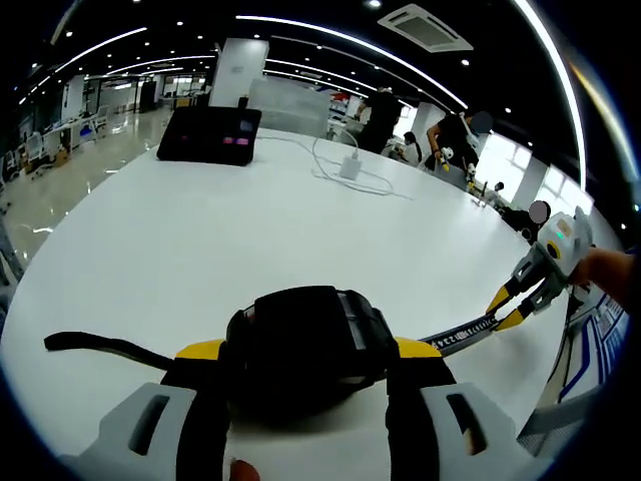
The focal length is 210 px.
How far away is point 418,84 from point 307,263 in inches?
252.34

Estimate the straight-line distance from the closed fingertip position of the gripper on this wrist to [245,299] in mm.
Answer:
88

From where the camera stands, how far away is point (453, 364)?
6.22 inches

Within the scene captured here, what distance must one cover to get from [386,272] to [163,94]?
257.45 inches

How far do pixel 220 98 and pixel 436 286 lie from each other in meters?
5.455

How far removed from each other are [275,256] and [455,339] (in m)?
0.219

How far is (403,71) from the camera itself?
3.817 metres

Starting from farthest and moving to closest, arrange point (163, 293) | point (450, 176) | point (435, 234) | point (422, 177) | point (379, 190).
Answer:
point (450, 176), point (422, 177), point (379, 190), point (435, 234), point (163, 293)

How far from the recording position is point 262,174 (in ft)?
1.343

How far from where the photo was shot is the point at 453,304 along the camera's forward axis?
0.236 metres

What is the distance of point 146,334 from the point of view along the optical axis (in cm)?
11.5

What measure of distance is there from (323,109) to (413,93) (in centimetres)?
606.1

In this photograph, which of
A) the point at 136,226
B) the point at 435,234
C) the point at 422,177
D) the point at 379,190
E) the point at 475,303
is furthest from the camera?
the point at 422,177

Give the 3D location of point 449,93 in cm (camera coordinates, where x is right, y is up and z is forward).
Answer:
(348.5, 383.6, 358.7)

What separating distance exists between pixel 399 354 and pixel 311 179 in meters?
0.416

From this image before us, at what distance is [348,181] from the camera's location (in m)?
0.506

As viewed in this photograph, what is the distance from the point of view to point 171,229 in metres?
0.215

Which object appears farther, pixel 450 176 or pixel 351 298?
pixel 450 176

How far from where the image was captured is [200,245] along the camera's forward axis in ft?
0.693

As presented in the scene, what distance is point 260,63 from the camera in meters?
3.553

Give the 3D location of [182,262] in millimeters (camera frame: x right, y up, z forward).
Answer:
(-133, -20, 185)

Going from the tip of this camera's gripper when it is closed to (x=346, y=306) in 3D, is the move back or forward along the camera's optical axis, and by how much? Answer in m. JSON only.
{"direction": "back", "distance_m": 0.032}

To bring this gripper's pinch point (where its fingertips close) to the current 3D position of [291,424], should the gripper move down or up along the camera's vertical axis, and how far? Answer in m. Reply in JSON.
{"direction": "down", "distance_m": 0.061}

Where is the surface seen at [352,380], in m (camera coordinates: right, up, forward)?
(0.017, -0.061, 0.079)

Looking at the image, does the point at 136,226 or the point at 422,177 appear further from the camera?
the point at 422,177

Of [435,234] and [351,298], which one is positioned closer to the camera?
[351,298]

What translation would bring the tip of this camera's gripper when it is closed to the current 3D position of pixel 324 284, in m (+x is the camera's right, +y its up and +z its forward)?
(0.007, 0.016, 0.099)
